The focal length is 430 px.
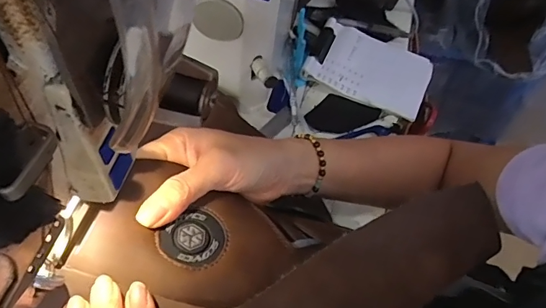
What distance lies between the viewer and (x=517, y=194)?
0.32 m

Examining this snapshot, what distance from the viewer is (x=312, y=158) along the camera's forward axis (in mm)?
327

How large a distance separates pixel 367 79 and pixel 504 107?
1.370 feet

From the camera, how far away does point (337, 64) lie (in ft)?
1.73

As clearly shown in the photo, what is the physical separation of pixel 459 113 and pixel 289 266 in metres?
0.68

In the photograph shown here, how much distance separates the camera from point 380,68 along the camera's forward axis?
0.53 metres

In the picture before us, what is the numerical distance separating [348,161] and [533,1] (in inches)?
21.49

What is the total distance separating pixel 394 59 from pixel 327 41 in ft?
0.28

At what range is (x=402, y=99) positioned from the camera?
1.652ft

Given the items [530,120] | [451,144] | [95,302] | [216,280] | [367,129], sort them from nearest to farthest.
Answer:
[95,302] → [216,280] → [451,144] → [367,129] → [530,120]

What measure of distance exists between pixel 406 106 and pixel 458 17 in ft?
1.07

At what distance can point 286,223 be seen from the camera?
0.29m

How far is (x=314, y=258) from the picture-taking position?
0.812 feet

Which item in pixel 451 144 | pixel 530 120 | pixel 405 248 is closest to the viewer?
pixel 405 248

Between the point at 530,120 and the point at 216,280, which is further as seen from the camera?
the point at 530,120

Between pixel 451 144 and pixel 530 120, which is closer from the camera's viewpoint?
pixel 451 144

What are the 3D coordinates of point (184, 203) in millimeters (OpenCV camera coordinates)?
(-51, 29, 251)

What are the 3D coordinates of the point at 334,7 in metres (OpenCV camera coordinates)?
(0.083, -0.199, 0.588)

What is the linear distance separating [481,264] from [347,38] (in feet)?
1.09

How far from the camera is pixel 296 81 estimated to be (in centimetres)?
52.0

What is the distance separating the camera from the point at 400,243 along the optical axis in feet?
0.88

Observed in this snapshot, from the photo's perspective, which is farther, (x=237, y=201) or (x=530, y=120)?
(x=530, y=120)

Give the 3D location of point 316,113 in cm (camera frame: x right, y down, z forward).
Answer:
(5.0, -4.6, 50.0)
